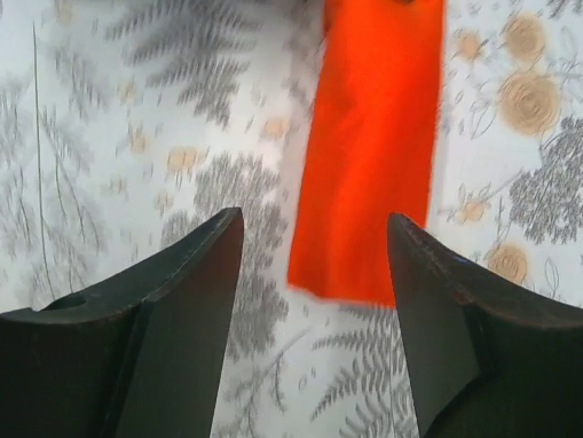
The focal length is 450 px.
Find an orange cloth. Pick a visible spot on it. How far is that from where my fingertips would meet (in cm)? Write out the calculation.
Where the fingertips would meet: at (313, 221), depth ~ 14.9 cm
Orange cloth: at (376, 108), depth ~ 21.6 cm
Ahead = object depth - fingertip depth = 21.6 - 14.9 = 6.7 cm
Right of the fingertips ~ 3.0 cm
Down from the fingertips ~ -4.6 cm
Total distance = sqrt(ahead**2 + right**2 + down**2) = sqrt(6.7**2 + 3.0**2 + (-4.6)**2) = 8.7 cm
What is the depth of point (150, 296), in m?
0.078
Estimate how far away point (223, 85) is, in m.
0.271
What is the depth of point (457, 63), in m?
0.284
